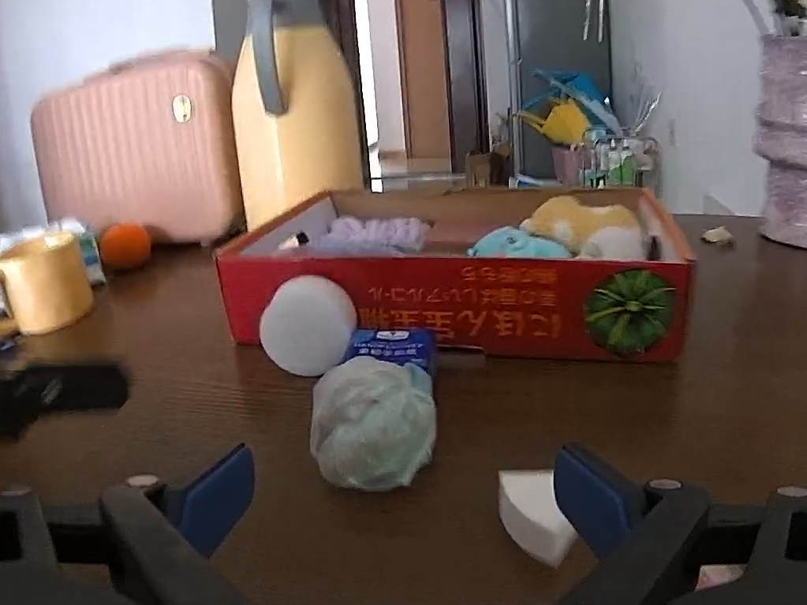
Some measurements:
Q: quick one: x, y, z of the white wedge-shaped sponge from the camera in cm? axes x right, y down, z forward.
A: [4.9, 8.3, 22.6]
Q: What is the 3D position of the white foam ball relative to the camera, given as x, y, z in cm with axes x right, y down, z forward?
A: [-6.4, 1.0, 36.6]
